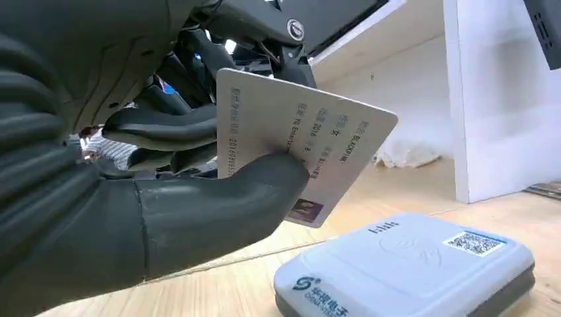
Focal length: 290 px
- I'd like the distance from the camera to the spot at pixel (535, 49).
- Roughly 10.3 inches
